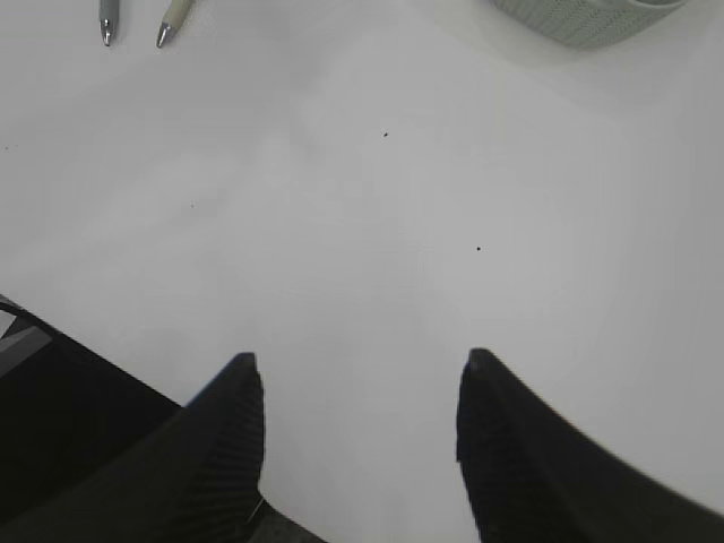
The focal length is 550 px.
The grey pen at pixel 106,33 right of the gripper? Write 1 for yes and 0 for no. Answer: 0
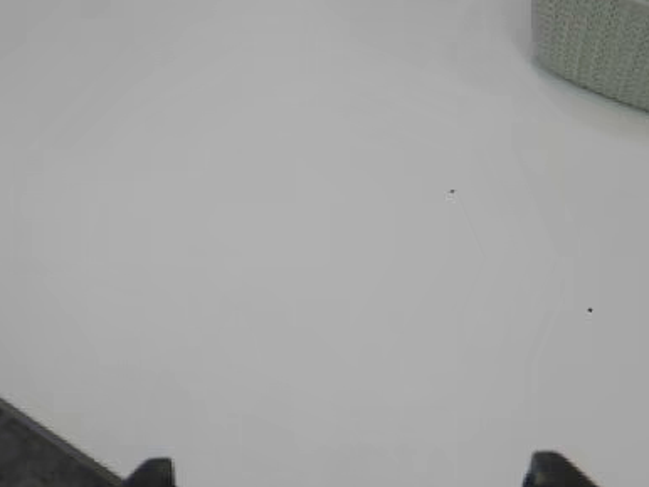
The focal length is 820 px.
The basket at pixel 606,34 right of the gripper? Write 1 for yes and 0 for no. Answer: 1
